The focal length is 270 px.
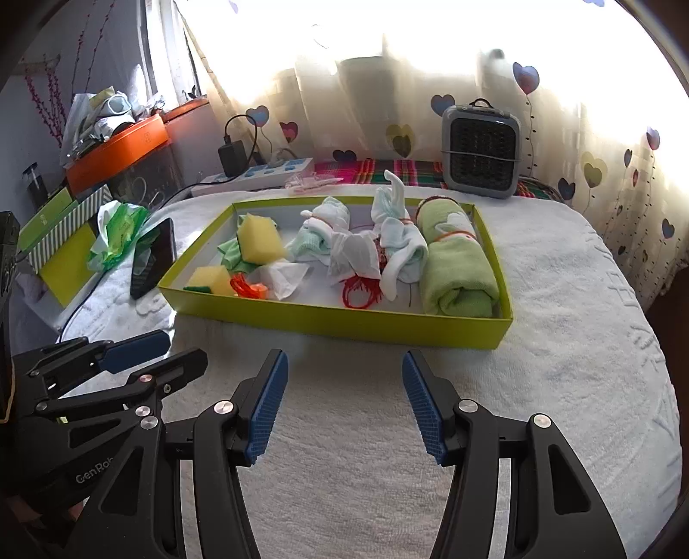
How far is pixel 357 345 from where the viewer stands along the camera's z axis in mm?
177

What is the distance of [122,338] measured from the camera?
0.672ft

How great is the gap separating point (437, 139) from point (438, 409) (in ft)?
1.575

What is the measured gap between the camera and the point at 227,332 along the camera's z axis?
7.71 inches

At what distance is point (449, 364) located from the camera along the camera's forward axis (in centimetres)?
15.6

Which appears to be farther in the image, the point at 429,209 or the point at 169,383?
the point at 429,209

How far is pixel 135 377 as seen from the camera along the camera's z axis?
9.5 centimetres

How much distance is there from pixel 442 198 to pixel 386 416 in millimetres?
179

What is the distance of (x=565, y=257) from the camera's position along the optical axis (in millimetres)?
207

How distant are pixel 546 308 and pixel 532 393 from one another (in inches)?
3.35

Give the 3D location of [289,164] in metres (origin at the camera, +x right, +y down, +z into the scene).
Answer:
(-0.099, -0.233, 0.450)

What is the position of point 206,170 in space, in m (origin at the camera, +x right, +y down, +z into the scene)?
(-0.336, -0.295, 0.549)

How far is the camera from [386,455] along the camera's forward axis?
0.123m

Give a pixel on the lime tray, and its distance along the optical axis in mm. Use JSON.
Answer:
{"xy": [327, 320], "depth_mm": 166}

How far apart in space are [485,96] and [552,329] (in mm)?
408

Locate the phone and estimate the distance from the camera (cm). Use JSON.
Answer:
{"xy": [153, 258], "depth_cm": 27.9}

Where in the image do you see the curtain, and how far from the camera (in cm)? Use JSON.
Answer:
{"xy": [431, 78], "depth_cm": 32.0}

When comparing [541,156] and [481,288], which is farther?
[541,156]

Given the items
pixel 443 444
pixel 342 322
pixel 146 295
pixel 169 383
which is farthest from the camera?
pixel 146 295

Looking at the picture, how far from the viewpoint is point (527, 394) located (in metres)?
0.129
